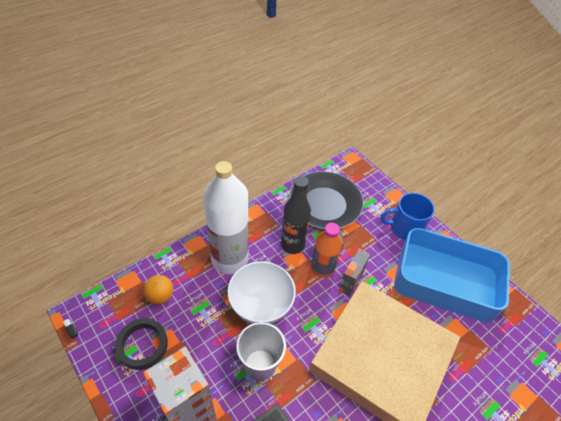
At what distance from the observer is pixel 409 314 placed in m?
0.937

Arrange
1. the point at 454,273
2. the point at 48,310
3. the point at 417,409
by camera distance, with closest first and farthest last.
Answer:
1. the point at 417,409
2. the point at 48,310
3. the point at 454,273

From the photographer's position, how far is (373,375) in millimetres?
854

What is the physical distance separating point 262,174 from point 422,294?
5.286 feet

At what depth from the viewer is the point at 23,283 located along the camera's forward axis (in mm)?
2005

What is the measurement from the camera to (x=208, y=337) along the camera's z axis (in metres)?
0.937

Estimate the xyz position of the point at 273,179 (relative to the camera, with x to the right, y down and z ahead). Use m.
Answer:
(-0.037, -0.173, 2.477)

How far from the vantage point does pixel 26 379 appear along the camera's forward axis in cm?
175.3

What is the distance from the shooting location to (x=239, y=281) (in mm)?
986

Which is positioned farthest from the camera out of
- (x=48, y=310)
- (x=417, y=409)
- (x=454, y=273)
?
(x=454, y=273)

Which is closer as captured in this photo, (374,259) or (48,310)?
(48,310)

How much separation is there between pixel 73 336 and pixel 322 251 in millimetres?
544

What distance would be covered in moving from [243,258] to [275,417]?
338 millimetres

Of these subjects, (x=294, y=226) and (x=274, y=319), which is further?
(x=294, y=226)

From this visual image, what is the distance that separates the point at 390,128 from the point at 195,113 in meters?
1.223

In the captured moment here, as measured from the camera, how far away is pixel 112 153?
8.307 feet

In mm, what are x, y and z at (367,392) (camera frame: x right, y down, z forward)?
(163, 341, 834)

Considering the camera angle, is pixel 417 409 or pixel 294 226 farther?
pixel 294 226

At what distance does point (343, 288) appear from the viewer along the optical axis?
1001mm

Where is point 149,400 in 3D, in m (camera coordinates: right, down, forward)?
(-0.251, 0.364, 0.854)

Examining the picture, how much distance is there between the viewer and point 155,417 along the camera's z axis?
836mm

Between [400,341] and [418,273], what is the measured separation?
21.5 centimetres

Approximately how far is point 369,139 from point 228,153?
33.94 inches
